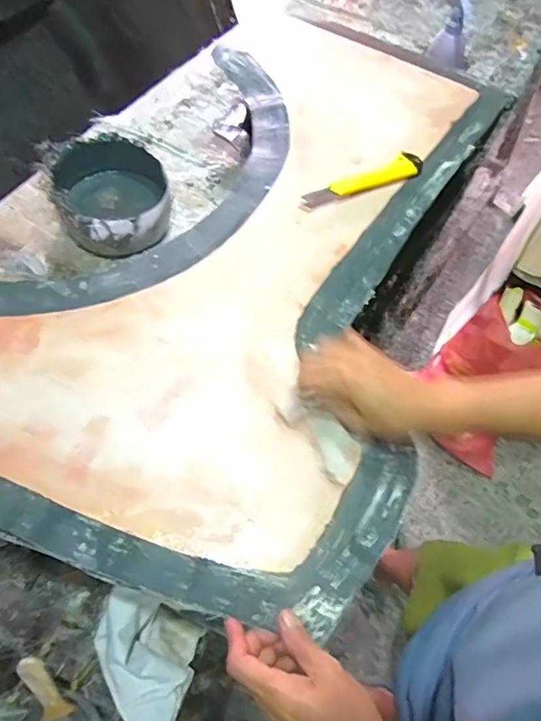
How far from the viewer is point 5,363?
20.79 inches

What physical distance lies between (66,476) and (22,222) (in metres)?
0.556

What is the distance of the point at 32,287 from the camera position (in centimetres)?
57.4

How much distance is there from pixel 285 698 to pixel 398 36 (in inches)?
49.33

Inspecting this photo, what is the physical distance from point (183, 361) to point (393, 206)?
0.358 metres

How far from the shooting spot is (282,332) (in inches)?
22.23

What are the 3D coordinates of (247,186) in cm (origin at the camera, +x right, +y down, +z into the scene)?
(-3.0, -23.2, 68.0)

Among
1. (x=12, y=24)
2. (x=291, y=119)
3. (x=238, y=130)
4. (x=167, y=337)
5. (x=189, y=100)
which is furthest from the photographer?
(x=12, y=24)

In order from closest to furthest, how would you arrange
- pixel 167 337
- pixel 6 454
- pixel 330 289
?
pixel 6 454 < pixel 167 337 < pixel 330 289

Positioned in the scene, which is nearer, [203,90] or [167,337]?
[167,337]

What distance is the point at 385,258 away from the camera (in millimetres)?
636

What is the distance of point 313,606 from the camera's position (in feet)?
1.407

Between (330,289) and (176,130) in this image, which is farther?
(176,130)

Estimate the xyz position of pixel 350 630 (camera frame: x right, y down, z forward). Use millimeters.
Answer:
(192, 646, 1221)

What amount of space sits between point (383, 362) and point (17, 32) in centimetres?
142.9

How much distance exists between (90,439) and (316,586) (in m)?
0.247

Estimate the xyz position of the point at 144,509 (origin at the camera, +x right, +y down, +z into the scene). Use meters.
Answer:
(-0.113, 0.134, 0.457)

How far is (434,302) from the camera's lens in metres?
1.693

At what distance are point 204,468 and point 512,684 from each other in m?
0.285

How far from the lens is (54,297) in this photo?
569 mm

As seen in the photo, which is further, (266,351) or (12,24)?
(12,24)

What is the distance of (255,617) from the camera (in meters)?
0.428

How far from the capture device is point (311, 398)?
1.596 feet
